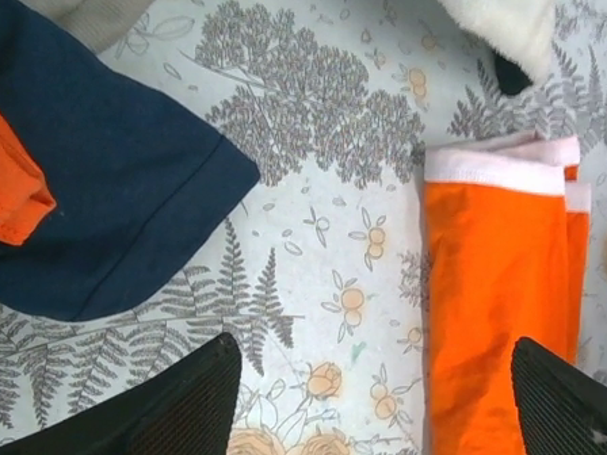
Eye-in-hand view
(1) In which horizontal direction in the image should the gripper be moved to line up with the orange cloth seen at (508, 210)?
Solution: right
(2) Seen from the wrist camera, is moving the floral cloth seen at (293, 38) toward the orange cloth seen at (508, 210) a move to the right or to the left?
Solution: right
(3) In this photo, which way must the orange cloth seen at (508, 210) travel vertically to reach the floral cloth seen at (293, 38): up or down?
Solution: up
